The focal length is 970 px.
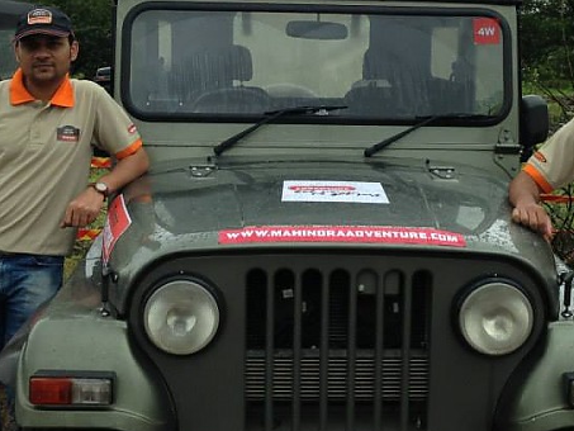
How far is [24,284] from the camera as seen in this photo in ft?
11.1

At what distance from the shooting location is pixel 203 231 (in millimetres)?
2537

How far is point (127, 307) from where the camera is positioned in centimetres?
248

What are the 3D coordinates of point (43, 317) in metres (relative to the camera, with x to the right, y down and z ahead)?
(-0.63, 0.26, 2.57)

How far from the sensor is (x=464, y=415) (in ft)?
8.10

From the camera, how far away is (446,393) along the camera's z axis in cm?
246

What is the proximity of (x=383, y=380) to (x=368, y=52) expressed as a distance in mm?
1616

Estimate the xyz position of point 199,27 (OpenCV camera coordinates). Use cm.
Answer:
(-34, -73, 372)

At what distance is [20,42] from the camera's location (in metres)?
3.38

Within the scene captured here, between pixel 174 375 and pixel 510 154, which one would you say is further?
pixel 510 154

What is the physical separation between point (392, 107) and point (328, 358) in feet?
4.79

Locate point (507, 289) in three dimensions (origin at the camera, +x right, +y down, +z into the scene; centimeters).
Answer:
(55, 18, 242)

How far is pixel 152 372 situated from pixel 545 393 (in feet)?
3.20

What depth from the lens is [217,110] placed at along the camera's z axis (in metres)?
3.67

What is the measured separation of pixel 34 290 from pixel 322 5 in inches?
59.5

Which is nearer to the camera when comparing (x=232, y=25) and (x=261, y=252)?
(x=261, y=252)

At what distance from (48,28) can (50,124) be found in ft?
1.10

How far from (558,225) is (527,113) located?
239 centimetres

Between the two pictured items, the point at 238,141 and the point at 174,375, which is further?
the point at 238,141

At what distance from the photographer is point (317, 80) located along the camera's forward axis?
12.2 ft

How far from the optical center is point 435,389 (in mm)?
2459
